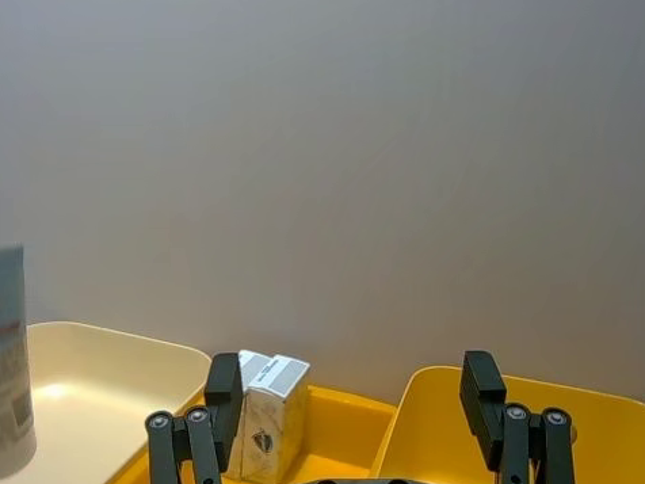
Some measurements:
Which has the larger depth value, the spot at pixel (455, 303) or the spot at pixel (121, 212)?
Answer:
Probably the spot at pixel (121, 212).
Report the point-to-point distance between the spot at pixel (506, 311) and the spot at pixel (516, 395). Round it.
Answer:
Best guess: 8 centimetres.
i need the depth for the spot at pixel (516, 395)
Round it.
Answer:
About 45 centimetres.
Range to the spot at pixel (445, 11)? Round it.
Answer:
Depth: 39 centimetres.
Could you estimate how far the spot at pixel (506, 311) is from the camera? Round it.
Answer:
It's about 44 centimetres away.
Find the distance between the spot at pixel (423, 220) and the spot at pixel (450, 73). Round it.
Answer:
About 11 centimetres apart.
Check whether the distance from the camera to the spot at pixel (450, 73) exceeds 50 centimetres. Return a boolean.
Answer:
false
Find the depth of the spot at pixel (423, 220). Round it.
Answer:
Roughly 44 centimetres from the viewpoint.
